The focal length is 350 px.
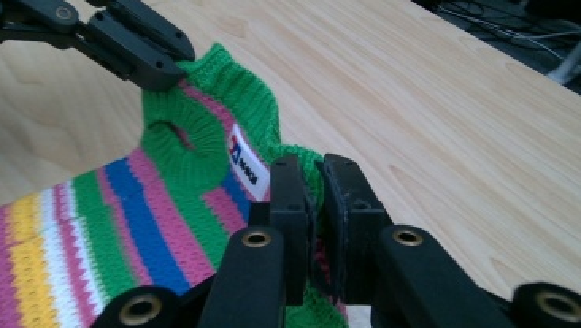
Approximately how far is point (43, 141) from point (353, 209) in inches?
8.83

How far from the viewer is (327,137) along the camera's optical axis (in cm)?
23.6

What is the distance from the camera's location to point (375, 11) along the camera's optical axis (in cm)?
33.9

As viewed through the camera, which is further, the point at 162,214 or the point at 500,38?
the point at 500,38

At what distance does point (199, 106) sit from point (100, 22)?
5.3 centimetres

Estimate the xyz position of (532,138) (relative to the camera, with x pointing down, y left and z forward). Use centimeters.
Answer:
(-1.8, -17.2, 24.6)

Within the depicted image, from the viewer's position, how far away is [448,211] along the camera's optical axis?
0.206 m

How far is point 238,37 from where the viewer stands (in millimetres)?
301

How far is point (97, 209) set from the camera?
0.184m

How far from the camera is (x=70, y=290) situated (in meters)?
0.158

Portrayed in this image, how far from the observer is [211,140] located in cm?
17.8

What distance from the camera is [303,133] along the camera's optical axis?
0.777ft

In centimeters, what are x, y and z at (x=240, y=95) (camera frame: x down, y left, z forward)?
(-3.2, 2.3, 15.8)

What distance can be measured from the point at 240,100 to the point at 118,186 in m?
0.093

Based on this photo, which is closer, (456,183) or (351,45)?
(456,183)

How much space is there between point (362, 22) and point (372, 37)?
0.078 ft

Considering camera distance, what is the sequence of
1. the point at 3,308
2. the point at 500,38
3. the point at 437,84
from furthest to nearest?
the point at 500,38 > the point at 437,84 > the point at 3,308

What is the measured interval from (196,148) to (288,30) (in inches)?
6.82

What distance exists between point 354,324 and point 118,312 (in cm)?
13.6

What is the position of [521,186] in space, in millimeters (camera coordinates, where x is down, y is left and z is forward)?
(14, -146, 220)

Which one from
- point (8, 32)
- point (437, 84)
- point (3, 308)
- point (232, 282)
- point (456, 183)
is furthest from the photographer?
point (437, 84)

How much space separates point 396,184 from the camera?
0.707 ft
